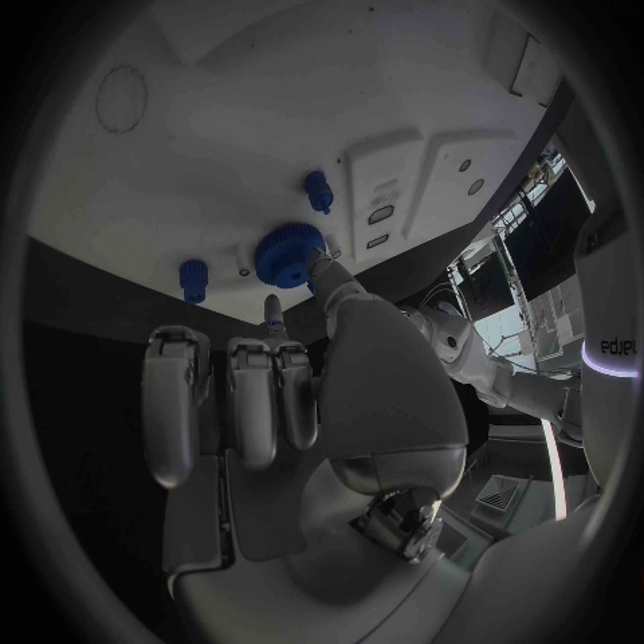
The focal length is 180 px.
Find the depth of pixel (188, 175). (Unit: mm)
61 millimeters
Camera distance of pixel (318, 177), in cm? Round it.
9 centimeters
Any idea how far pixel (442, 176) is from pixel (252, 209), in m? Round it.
0.15 meters
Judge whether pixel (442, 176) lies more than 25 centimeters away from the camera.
no
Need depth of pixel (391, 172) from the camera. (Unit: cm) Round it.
10 centimeters
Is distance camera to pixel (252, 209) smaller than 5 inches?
yes
